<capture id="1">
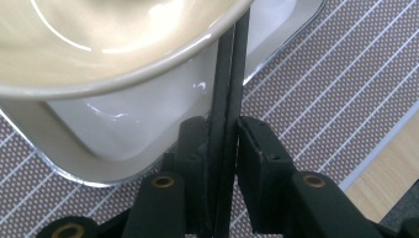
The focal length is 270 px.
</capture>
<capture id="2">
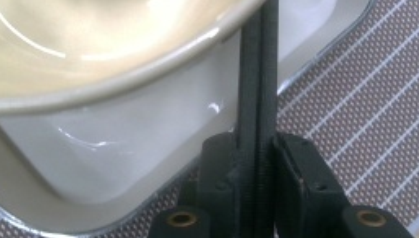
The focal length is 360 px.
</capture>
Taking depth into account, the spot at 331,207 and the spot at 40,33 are 10.0 cm apart.
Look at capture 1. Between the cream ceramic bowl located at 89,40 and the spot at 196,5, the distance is 4.8 cm.
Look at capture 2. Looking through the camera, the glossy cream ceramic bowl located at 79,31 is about 11.7 cm away.
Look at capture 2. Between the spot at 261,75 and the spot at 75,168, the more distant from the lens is the spot at 75,168.
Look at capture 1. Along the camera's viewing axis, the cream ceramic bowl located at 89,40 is 11.2 cm out.
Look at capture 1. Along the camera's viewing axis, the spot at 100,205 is 12.3 cm out.
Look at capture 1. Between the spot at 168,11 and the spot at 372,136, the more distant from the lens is the spot at 372,136.
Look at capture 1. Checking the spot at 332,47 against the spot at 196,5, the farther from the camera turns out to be the spot at 332,47.
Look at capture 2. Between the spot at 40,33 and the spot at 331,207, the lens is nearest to the spot at 331,207.
